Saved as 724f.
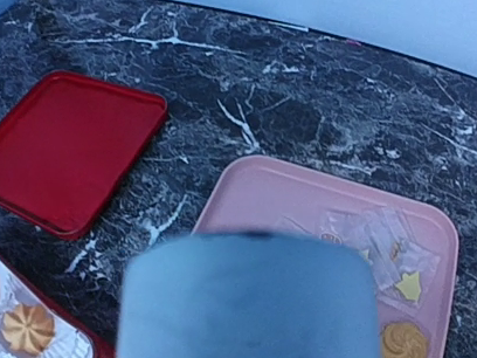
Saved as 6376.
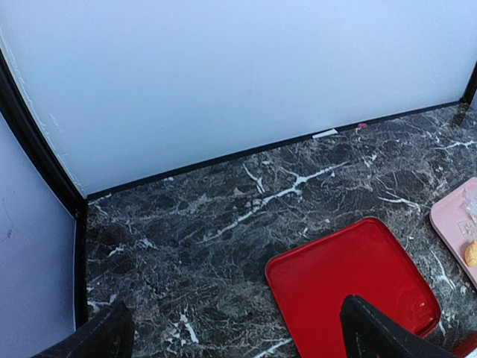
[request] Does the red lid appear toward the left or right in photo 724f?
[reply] Left
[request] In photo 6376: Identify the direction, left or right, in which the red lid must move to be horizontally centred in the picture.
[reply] Left
